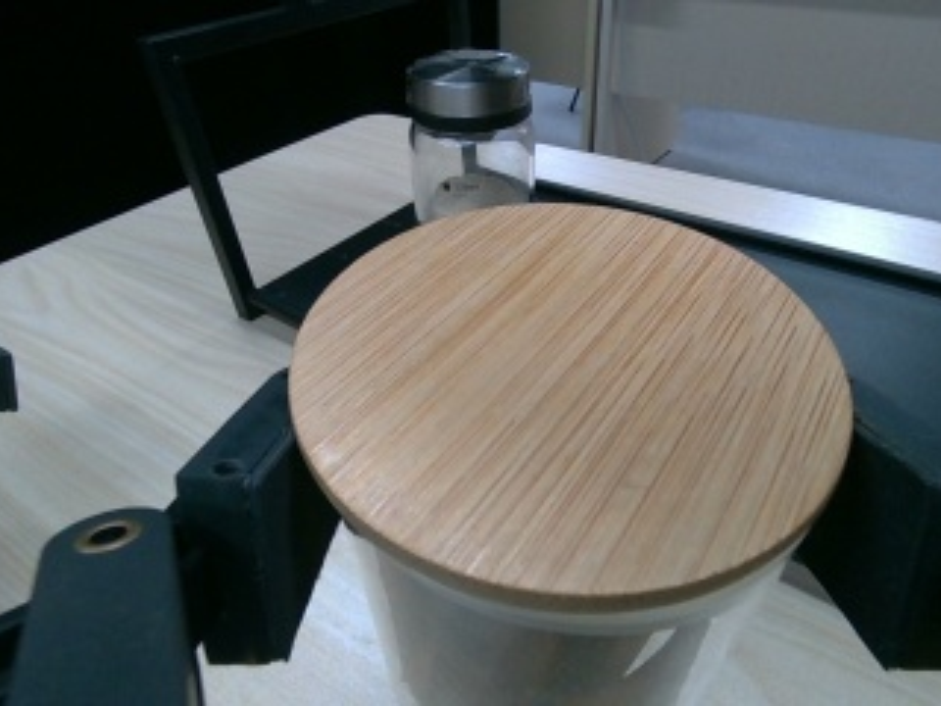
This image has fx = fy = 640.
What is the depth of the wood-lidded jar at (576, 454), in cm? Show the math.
Real size ~ 5.1 cm
Edges: (304, 454), (845, 454)
Size in pixels = 845 - 304 = 541 px
Distance = focal length * real size / size in pixels = 640 * 5.1 / 541 = 6.0 cm
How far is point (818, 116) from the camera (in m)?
1.457
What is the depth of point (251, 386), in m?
0.294
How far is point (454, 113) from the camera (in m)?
0.268
